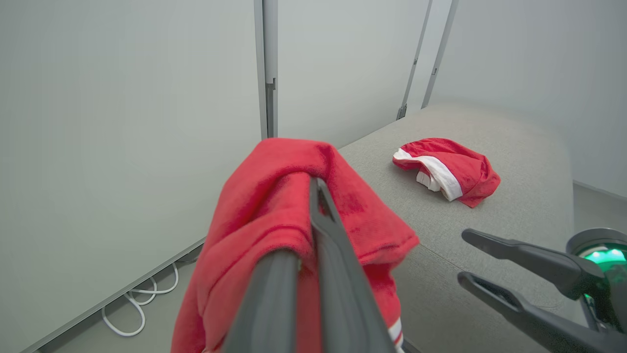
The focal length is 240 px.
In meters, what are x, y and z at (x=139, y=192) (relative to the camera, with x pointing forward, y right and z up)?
(0.529, -0.390, -0.050)

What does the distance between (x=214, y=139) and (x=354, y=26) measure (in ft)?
2.187

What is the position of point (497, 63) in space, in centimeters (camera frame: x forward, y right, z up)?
(112.1, 90.1, 52.1)

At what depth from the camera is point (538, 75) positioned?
1.016 meters

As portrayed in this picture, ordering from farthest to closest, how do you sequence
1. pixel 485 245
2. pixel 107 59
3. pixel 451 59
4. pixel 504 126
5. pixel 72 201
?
1. pixel 451 59
2. pixel 504 126
3. pixel 72 201
4. pixel 107 59
5. pixel 485 245

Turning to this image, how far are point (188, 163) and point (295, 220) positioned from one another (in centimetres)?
60.3

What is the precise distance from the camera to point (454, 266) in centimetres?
38.2

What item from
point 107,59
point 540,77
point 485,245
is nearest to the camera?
point 485,245

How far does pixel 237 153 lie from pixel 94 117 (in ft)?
1.112

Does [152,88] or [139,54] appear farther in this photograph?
[152,88]

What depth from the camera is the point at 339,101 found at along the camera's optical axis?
999 millimetres

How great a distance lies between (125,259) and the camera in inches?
21.97

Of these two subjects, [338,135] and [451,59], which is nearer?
[338,135]

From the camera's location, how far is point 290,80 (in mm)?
755

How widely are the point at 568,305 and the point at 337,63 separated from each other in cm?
87.6

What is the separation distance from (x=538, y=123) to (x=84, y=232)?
153.6 cm

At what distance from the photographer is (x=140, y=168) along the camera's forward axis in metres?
0.512

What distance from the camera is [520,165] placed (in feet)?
1.980

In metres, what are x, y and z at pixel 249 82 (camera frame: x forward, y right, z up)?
(0.642, -0.172, 0.238)

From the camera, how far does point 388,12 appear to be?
1000mm

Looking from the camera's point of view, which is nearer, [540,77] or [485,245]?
[485,245]

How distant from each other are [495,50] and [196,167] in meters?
1.404

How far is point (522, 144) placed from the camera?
72.0 cm
